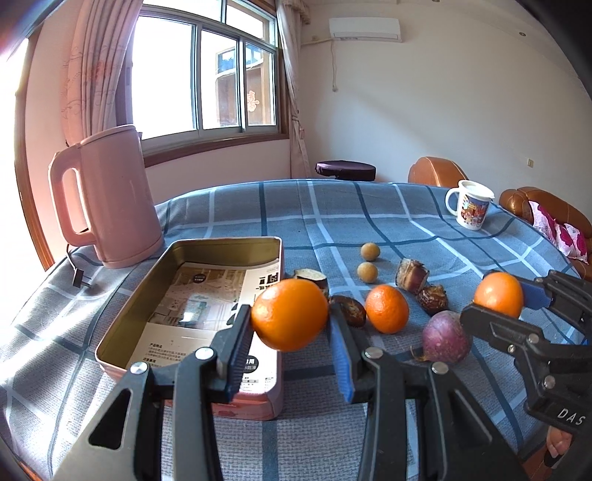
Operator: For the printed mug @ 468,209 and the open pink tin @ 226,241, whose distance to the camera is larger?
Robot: printed mug
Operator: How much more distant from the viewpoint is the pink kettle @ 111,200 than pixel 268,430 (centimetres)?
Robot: 14.1
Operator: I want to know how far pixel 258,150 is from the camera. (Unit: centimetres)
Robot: 182.6
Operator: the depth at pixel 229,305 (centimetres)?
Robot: 23.8
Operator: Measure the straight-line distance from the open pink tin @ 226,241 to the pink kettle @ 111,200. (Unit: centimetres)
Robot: 21.1
